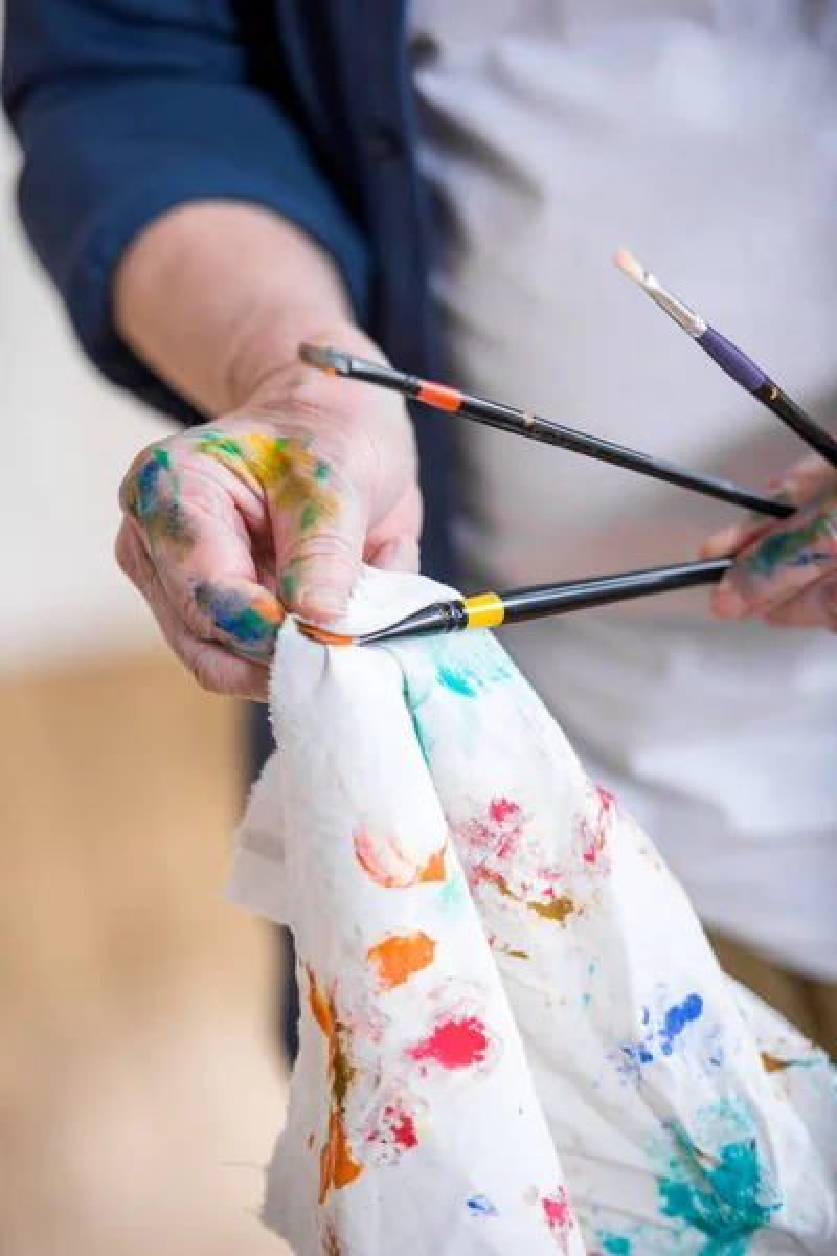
0.02 metres: is the paintbrush at pixel [534, 425] wider than that?
no
How wide does the hand have to open to take the brush with yellow band at pixel [532, 601]?
approximately 0.011 metres
Give the depth of the brush with yellow band at pixel [532, 601] relative to the camera.
approximately 0.597 metres
